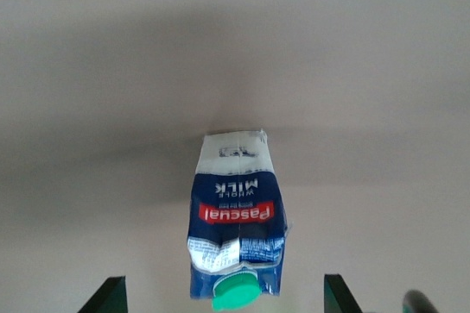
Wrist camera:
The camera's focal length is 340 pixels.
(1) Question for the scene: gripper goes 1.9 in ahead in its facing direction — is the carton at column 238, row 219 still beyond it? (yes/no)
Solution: Yes
